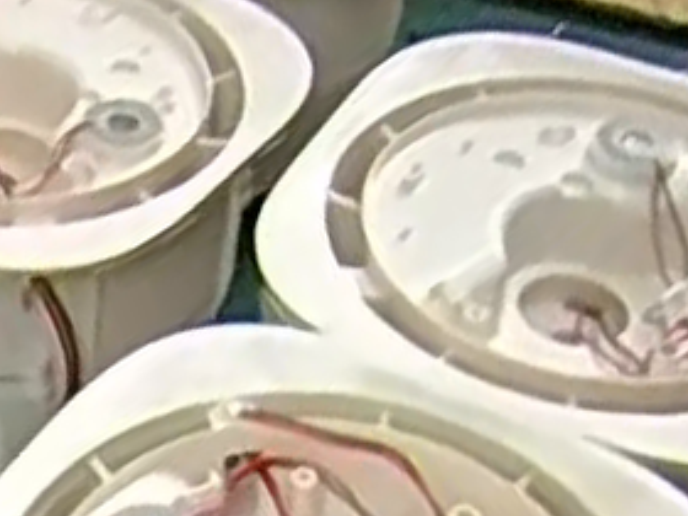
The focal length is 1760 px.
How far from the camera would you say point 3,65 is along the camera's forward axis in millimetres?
466

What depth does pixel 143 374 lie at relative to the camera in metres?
0.37

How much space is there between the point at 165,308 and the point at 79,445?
94 mm

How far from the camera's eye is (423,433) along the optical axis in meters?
0.36

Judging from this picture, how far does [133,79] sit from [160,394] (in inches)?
4.83

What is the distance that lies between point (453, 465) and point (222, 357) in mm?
53

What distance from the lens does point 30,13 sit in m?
0.48

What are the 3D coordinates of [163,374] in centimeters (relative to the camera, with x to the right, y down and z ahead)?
(-3.8, 2.4, 36.7)

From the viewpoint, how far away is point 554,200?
0.45 metres

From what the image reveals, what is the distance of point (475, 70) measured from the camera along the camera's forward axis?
47.4 centimetres

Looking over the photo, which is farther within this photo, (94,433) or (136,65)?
(136,65)

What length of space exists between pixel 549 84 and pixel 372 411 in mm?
143

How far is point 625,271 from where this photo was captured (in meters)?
0.45

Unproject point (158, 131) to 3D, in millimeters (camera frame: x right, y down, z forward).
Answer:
(-46, -31, 435)

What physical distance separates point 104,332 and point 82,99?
2.65 inches

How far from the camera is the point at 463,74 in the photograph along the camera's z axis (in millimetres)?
471

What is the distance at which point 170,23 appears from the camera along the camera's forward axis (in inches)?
18.90

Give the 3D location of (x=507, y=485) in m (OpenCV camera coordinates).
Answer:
(0.032, 0.045, 0.352)

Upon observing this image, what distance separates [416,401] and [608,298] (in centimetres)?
9.8
